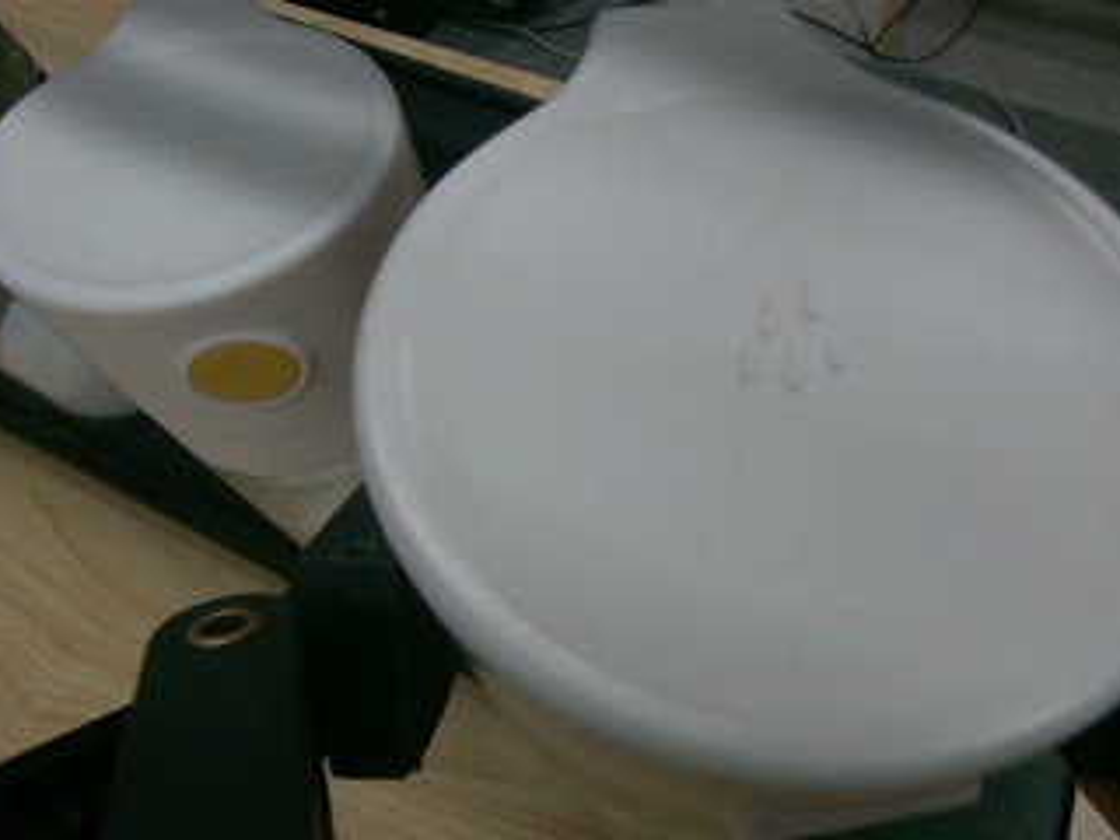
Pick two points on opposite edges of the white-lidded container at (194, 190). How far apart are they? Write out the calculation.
Real size ≈ 5.9 cm
Edge pixels: (106, 372), (376, 68)
Size in pixels = √((376 − 106)² + (372 − 68)²) = 407 px
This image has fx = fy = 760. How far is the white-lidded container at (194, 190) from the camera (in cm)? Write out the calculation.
Depth = focal length × real size ÷ size in pixels = 760 × 5.9 ÷ 407 = 11.0 cm
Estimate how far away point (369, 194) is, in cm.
10.5
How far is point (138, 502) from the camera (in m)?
0.231
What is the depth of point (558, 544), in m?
0.063
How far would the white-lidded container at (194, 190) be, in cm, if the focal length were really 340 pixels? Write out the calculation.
Depth = focal length × real size ÷ size in pixels = 340 × 5.9 ÷ 407 = 4.9 cm
